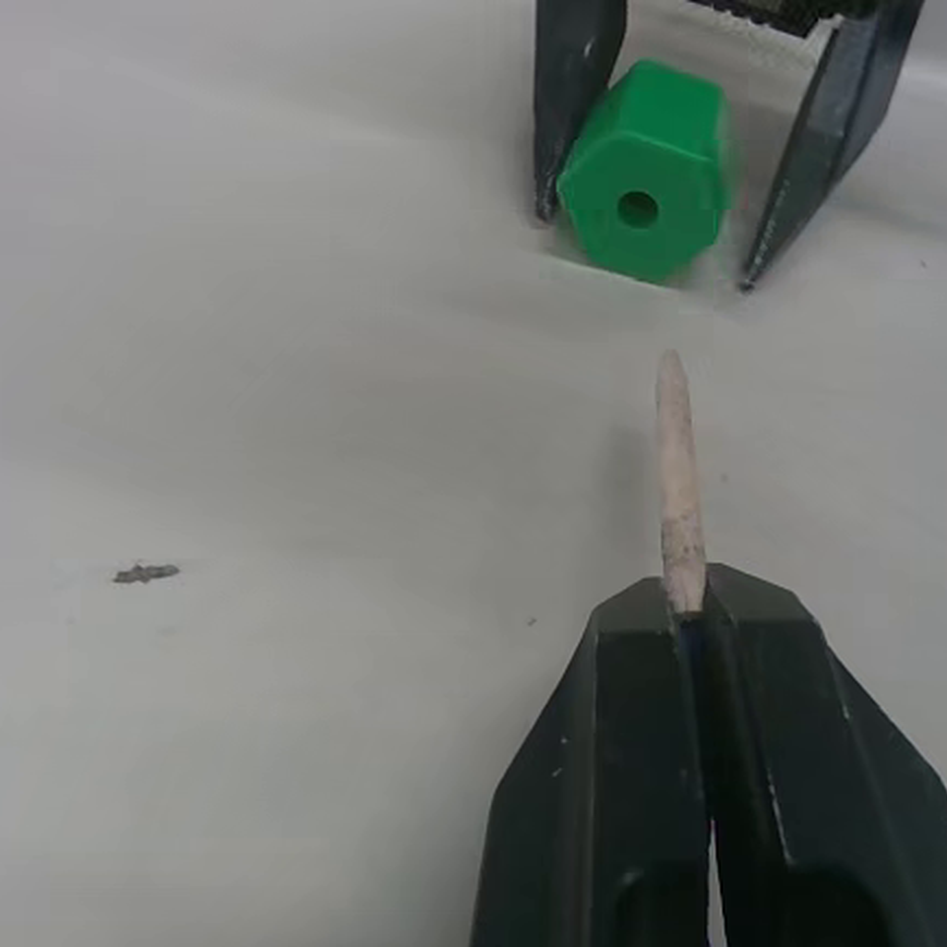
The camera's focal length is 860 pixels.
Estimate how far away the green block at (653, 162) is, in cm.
15.9
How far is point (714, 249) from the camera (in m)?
0.181
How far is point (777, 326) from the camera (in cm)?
17.2
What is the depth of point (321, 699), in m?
0.106
